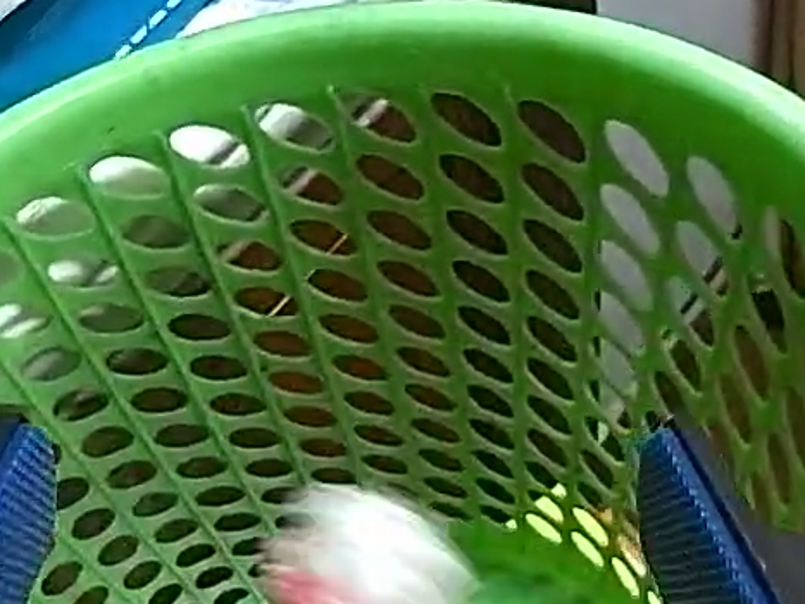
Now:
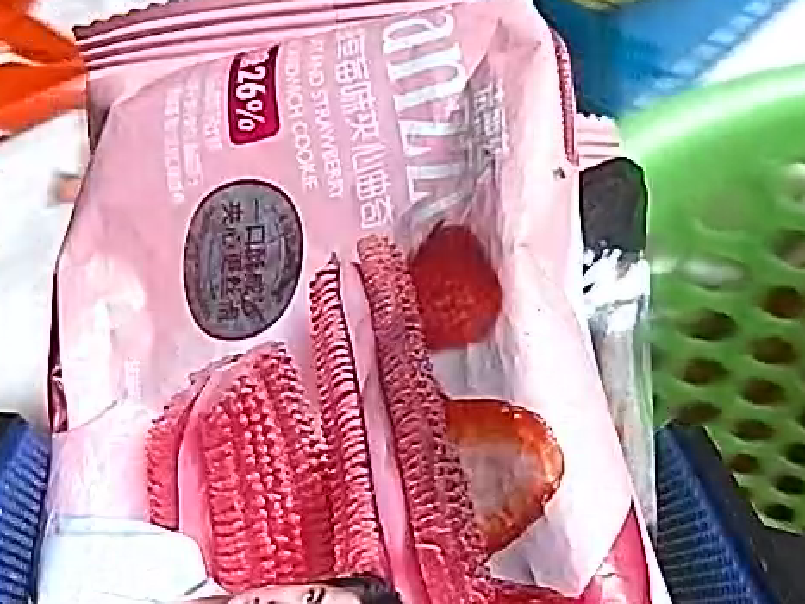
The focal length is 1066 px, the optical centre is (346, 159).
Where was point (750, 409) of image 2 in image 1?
[218, 386]
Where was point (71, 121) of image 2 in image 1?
out of view
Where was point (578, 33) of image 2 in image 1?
out of view
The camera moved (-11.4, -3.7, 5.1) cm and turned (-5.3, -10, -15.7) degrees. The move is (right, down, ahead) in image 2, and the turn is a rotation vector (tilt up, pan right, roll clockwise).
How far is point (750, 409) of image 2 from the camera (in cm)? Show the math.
Match in image 1: (218, 386)
Lens distortion: too large to triangulate
Depth: about 28.8 cm
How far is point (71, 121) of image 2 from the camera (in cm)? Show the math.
Match in image 1: out of view, so can't triangulate
Depth: about 33.0 cm
